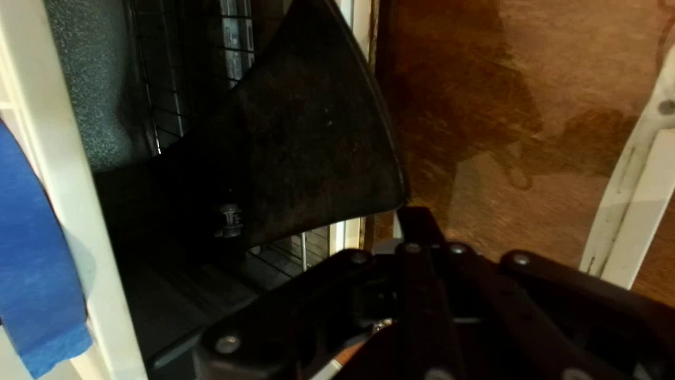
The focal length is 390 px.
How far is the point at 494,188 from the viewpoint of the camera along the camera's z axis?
0.242 m

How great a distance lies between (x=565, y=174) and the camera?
21.3 centimetres

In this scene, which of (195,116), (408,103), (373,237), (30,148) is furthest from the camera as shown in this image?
(195,116)

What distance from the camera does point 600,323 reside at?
0.100 m

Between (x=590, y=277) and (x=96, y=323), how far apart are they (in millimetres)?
193

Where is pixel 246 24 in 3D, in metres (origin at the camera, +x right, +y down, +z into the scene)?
(-0.072, -0.126, 0.293)

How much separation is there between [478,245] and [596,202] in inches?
3.02

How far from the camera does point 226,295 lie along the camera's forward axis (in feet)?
1.045

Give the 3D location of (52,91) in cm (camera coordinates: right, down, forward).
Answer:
(-10.0, -3.5, 13.4)

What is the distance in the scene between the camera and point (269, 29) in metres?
0.290

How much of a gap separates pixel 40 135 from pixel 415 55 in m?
0.201

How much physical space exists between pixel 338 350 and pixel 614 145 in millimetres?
173

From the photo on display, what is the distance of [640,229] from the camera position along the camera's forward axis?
167 mm

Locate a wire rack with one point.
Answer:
(305, 252)

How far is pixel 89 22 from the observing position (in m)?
0.333

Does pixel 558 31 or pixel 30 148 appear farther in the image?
pixel 558 31

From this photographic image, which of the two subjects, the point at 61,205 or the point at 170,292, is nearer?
the point at 61,205

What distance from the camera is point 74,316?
167mm
